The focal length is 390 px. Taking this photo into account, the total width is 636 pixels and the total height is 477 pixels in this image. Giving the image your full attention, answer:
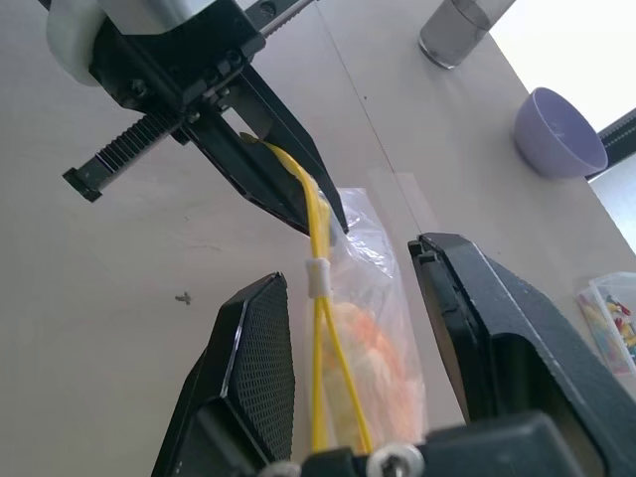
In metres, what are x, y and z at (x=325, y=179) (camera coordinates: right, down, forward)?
(0.005, -0.024, 0.162)

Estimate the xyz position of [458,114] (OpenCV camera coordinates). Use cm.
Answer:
(18.5, -15.8, 49.8)

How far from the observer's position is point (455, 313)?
66 millimetres

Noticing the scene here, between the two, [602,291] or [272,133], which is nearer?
[272,133]

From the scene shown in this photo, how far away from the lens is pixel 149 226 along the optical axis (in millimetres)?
208

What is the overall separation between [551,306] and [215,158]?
120 mm

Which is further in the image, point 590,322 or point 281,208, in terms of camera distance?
point 590,322

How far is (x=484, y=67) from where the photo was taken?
614 mm

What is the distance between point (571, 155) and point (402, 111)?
8.59 inches

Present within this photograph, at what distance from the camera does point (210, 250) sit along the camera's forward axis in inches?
8.85

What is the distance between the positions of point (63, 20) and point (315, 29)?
0.314 meters

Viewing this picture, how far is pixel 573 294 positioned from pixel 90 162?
510 millimetres

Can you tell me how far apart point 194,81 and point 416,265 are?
0.089 meters

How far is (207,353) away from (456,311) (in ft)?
0.150

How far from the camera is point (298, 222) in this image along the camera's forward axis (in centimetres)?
16.0

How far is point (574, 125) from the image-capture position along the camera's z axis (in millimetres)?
526

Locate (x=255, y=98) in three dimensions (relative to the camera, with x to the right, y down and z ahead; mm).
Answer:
(-21, -52, 145)

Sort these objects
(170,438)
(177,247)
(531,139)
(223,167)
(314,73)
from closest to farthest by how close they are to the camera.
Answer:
(170,438)
(223,167)
(177,247)
(314,73)
(531,139)

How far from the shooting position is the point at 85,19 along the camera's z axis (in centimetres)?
10.8

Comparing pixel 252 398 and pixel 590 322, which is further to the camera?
pixel 590 322

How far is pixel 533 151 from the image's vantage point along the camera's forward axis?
1.634ft

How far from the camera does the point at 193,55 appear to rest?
0.392 ft

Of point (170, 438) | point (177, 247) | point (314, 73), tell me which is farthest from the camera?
point (314, 73)
